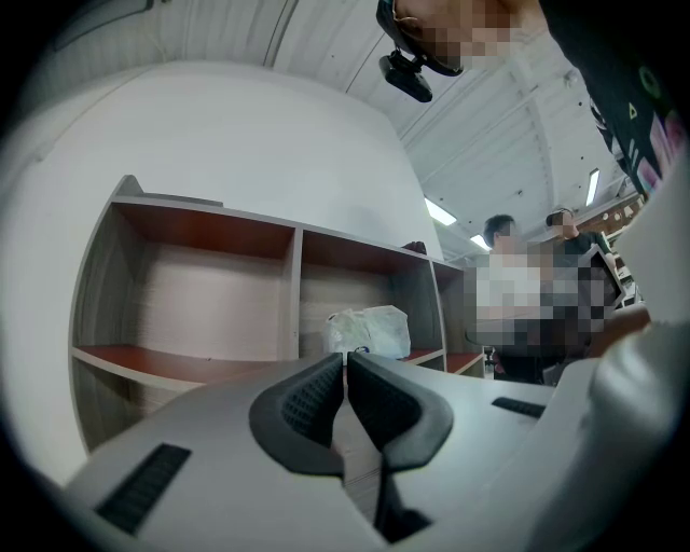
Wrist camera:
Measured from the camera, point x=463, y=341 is 45.7 centimetres away.
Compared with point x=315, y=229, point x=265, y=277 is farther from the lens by 6.1 centimetres.
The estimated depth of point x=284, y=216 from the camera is 35.4 centimetres.
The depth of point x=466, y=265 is 49.2 centimetres.
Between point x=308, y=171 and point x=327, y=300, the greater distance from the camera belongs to point x=308, y=171.
